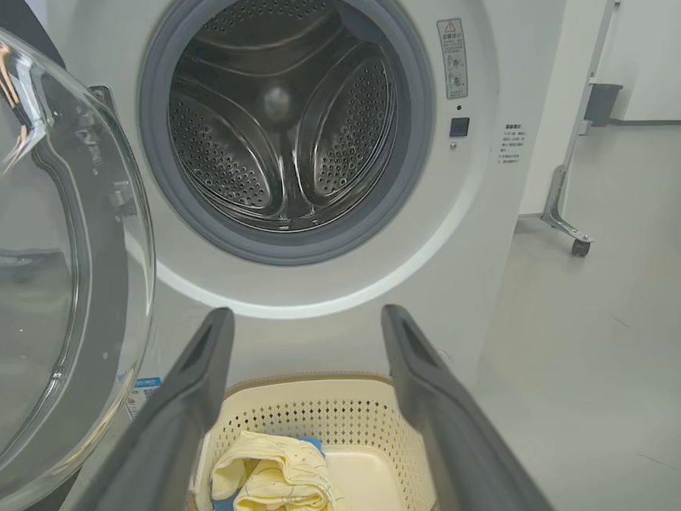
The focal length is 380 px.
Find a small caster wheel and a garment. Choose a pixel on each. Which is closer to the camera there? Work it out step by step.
Small caster wheel: at (581, 246), depth: about 114.4 cm
Garment: at (288, 500), depth: about 42.0 cm
Compare the depths: 42.0 < 114.4
Closer: garment
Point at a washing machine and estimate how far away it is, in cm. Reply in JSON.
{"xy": [329, 99], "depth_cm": 72.4}
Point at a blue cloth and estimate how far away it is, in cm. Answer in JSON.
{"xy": [223, 504], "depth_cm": 45.2}
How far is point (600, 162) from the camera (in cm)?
201.8
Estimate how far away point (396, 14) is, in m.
0.382
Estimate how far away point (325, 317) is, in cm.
55.0
